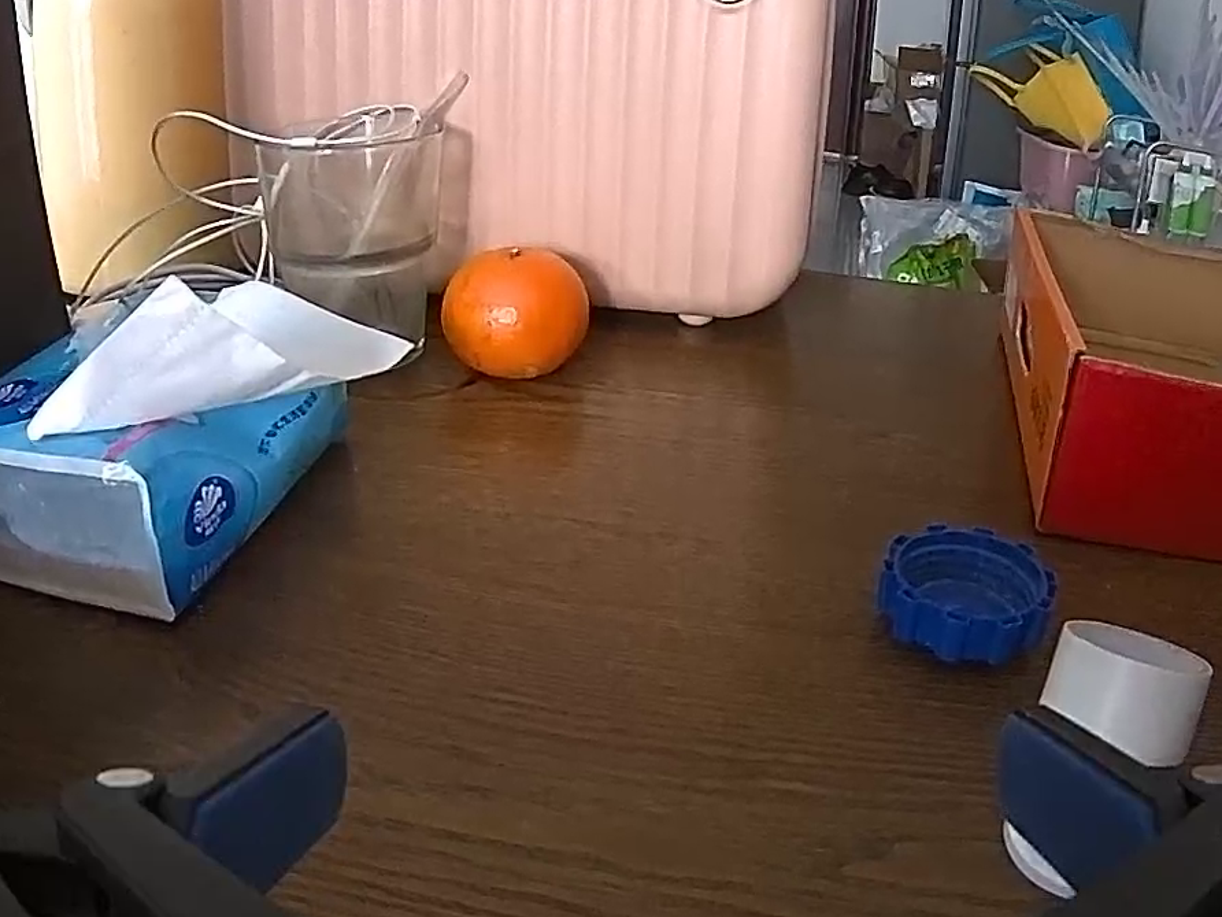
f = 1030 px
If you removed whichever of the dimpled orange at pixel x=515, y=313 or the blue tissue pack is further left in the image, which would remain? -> The dimpled orange
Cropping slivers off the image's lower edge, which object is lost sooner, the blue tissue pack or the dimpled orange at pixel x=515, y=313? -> The blue tissue pack
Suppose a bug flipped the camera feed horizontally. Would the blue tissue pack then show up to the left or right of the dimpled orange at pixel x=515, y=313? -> Right
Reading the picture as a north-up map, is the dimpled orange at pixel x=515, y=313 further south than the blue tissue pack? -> No
